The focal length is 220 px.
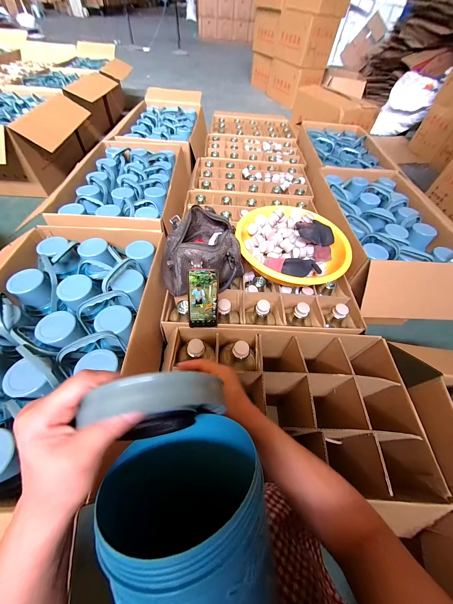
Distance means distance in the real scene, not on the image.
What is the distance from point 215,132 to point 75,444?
5.978 ft

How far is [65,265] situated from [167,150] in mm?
785

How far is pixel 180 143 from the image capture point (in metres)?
1.16

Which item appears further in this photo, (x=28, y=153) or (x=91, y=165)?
(x=28, y=153)

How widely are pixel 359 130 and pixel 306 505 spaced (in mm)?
2077

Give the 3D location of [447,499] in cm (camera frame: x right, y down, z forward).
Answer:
(43.7, 39.1, 43.7)

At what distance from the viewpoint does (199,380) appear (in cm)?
20.9

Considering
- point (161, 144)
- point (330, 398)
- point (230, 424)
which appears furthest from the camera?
point (161, 144)

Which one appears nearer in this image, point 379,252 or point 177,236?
point 177,236

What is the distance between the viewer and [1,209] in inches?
55.11

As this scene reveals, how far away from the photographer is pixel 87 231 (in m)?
0.77

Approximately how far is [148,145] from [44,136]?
0.71 metres

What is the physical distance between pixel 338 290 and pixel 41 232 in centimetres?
100.8

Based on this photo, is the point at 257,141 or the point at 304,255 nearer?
the point at 304,255

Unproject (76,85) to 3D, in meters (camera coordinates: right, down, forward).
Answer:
(-1.171, -1.688, 1.720)

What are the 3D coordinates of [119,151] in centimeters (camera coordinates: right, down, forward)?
(-53.0, -74.3, 109.2)

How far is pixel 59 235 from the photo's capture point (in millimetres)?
739

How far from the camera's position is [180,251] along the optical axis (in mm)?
559

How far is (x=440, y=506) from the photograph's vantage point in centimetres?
44.0

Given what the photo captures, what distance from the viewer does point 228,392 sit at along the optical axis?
32.2 centimetres

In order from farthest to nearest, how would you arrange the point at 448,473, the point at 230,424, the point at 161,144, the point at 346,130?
the point at 346,130, the point at 161,144, the point at 448,473, the point at 230,424

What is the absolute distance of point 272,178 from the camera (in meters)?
1.12

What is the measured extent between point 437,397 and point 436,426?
0.195 ft
